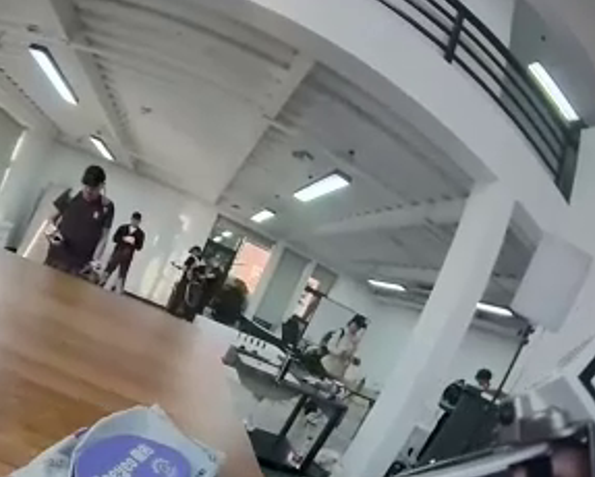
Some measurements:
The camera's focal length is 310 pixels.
sensor-to-spot at (40, 158) distance = 4.14 m
the spot at (274, 235) camera depth = 4.51 m
depth of the spot at (415, 347) = 2.02 m
the spot at (384, 83) depth value = 1.89 m
